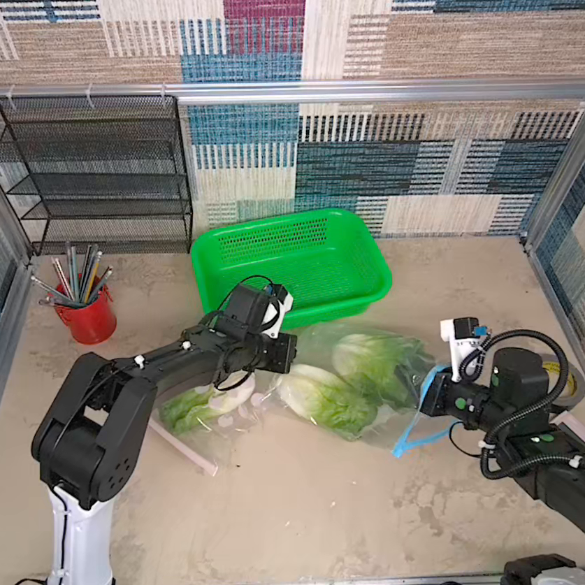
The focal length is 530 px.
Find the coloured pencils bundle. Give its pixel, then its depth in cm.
(88, 284), 102.4 cm
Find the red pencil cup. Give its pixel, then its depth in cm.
(93, 323), 106.0 cm
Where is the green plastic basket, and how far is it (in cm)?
(324, 262), 119.0 cm
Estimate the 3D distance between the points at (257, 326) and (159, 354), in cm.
21.0
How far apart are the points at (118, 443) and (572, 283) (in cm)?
101.4
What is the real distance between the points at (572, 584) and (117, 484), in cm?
52.6
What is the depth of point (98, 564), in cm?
62.6
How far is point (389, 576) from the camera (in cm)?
79.9
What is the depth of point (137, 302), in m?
1.140
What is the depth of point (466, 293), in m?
1.134
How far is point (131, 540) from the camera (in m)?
0.832
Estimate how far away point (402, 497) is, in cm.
86.6
